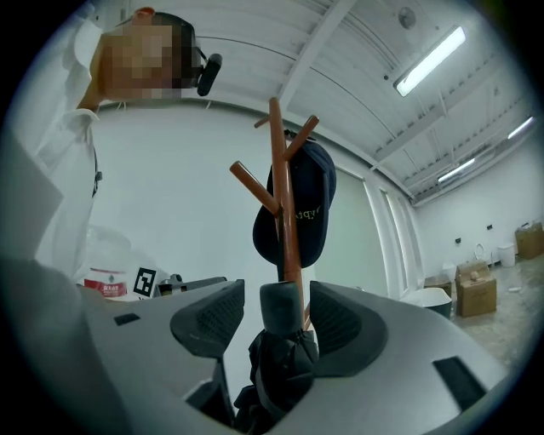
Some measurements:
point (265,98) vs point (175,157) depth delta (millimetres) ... 390
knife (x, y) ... not in the image
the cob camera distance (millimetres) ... cob not found
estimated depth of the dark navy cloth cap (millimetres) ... 197
